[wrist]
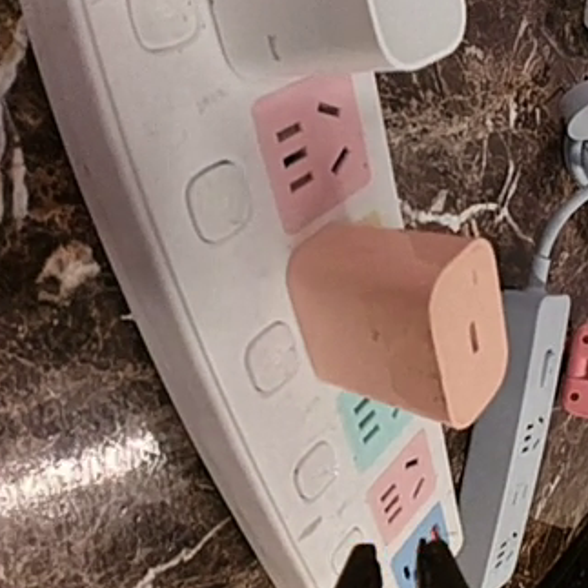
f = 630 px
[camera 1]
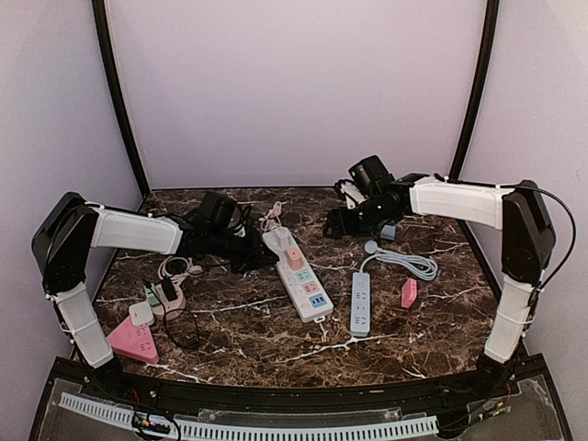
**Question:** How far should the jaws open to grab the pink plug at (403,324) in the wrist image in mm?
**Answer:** Close to 51 mm.

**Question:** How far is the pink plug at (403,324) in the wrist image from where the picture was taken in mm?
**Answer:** About 128 mm from the camera.

